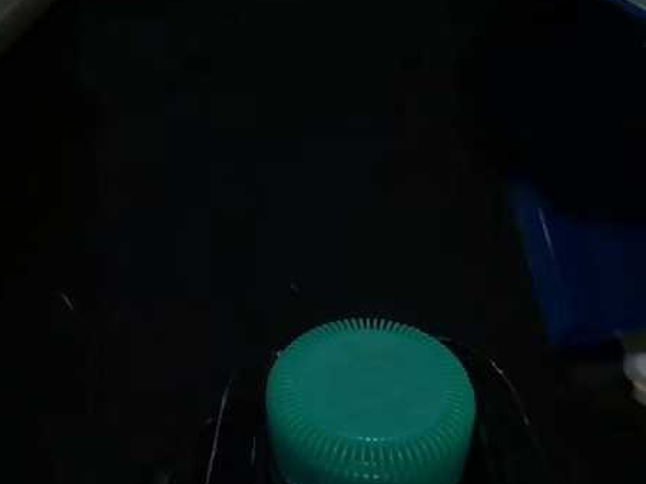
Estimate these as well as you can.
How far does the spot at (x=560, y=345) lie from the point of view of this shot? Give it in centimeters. 72.4 centimeters
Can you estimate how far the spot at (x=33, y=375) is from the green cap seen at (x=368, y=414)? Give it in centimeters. 65.9 centimeters
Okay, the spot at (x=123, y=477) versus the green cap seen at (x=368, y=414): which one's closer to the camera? The green cap seen at (x=368, y=414)
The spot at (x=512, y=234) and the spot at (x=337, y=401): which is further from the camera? The spot at (x=512, y=234)
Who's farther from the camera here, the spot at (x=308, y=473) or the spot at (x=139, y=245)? The spot at (x=139, y=245)
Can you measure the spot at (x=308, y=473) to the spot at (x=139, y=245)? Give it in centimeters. 66.3 centimeters
